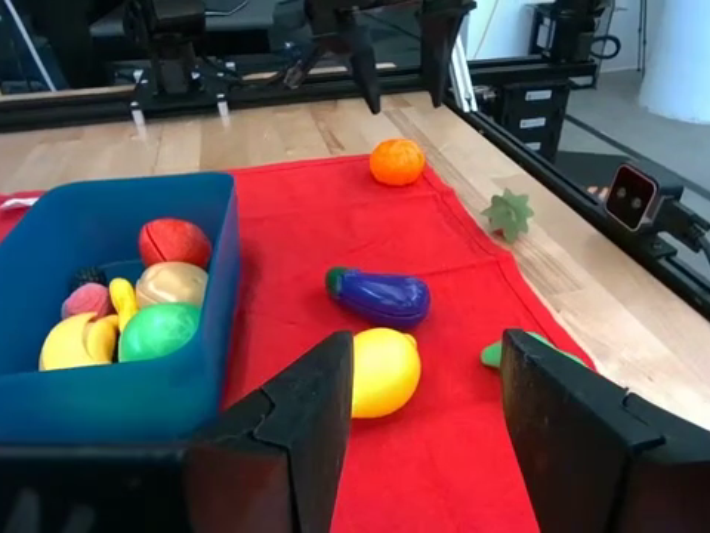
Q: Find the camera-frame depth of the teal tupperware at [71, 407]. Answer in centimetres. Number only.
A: 21.8
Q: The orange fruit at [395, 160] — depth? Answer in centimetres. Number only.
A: 45.1
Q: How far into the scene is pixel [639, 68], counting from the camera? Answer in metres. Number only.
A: 3.492
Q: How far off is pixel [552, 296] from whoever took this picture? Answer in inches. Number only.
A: 12.7
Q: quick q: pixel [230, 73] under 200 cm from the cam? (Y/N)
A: Y
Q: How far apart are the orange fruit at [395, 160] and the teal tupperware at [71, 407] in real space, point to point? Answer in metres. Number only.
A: 0.328
